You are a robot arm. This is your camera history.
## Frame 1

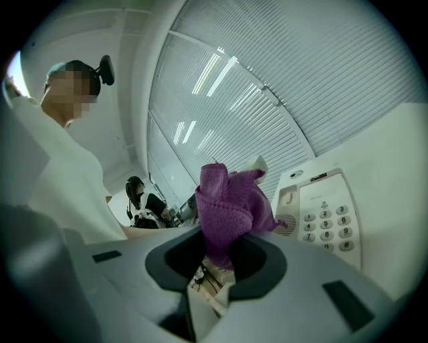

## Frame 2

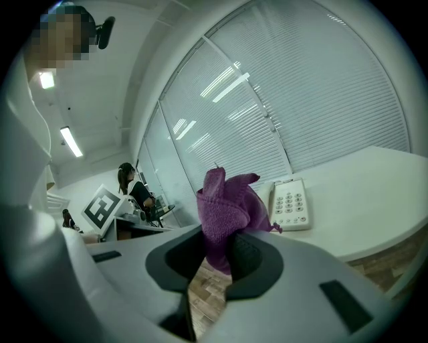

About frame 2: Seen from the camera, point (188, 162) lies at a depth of 1.28 metres.
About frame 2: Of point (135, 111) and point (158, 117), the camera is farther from point (135, 111).
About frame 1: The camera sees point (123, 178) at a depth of 3.60 metres.
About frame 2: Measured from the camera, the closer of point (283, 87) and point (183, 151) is point (283, 87).
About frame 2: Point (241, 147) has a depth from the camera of 0.80 metres.
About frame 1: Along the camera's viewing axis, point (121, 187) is 3.43 metres out.
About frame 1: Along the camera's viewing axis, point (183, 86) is 0.73 metres out.
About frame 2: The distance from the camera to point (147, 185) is 2.96 metres.
